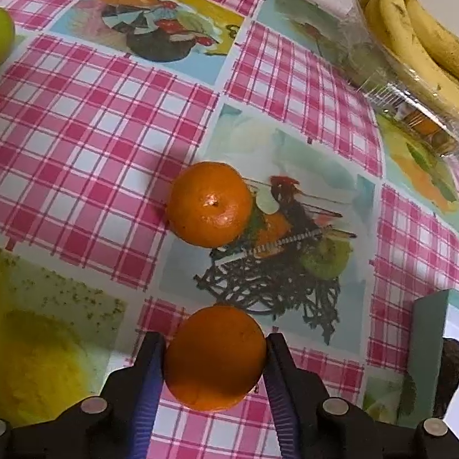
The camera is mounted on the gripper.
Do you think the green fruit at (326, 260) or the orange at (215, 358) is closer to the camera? The orange is closer.
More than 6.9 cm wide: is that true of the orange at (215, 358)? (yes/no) no
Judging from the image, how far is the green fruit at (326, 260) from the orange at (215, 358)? Estimated: 4.2 in.
